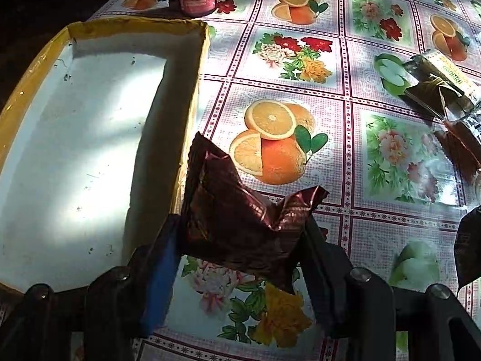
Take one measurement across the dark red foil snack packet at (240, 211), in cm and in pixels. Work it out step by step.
Real size ≈ 4.5 cm
Edges: (185, 191), (300, 233)
Apparent size = √((300 − 185)² + (233 − 191)²) = 122 px
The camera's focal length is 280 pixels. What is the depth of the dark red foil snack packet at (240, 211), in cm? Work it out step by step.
Distance from the camera = focal length × real size / apparent size = 280 × 4.5 / 122 = 10.3 cm
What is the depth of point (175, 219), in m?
0.104
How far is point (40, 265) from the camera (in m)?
0.169
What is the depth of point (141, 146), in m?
0.236
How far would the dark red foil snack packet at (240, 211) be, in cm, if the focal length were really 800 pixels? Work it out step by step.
Distance from the camera = focal length × real size / apparent size = 800 × 4.5 / 122 = 29.5 cm
